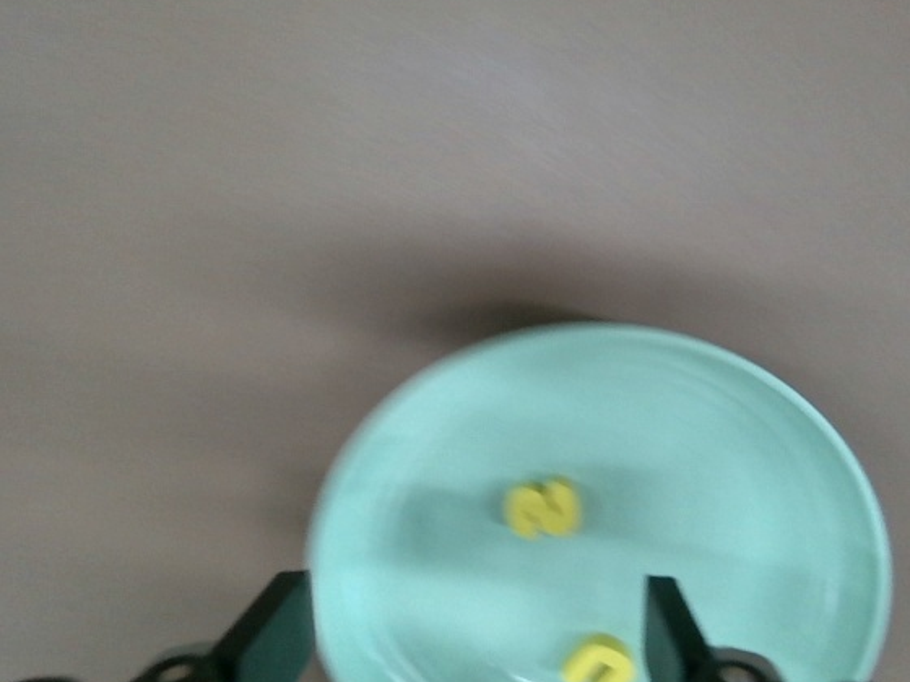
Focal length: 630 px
1. Tell me how to nudge the arm so it's aiming right at the green plate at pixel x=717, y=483. (in centimetres) Format: JSON Use signs: + is right and up.
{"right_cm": 8.0, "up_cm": 1.2}
2. how far forward along the approach axis is the green plate relative to the finger tips
(in centimetres) Format: JSON
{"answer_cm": 6.0}
